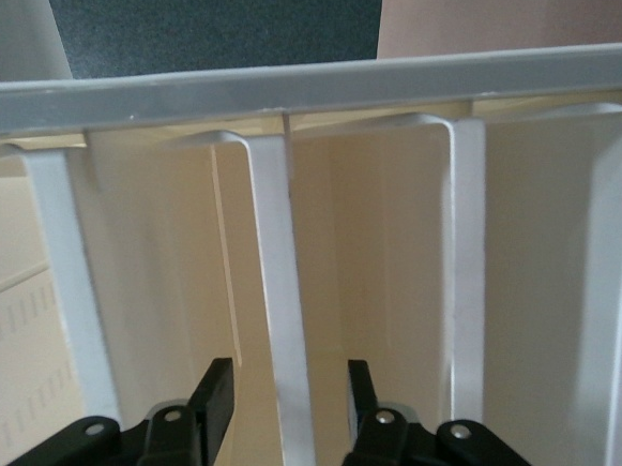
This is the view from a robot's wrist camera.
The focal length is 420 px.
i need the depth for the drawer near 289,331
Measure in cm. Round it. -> About 14 centimeters from the camera.
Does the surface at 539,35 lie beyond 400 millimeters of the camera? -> No
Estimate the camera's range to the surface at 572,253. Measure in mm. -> The depth is 179 millimeters.
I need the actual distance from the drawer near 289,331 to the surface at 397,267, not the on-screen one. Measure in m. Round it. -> Somewhere around 0.11 meters.
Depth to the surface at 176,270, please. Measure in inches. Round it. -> It's 9 inches away.
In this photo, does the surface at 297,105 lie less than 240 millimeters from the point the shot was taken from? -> Yes
